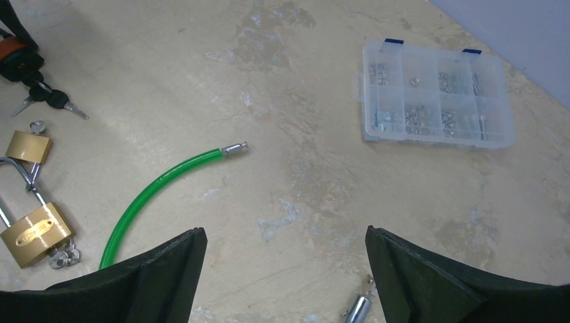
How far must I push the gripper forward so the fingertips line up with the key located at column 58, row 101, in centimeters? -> 23.7 centimeters
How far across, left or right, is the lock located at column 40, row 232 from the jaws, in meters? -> left: 0.262 meters
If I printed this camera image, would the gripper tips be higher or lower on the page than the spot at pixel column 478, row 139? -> lower
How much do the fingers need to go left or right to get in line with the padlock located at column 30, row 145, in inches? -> left: 11.6 inches
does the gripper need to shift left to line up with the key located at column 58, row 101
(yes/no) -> yes
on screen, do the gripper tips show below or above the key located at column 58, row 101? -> below
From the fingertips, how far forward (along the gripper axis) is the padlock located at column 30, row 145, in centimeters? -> 18.1 centimeters
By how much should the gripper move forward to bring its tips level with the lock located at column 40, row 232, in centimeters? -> 9.9 centimeters
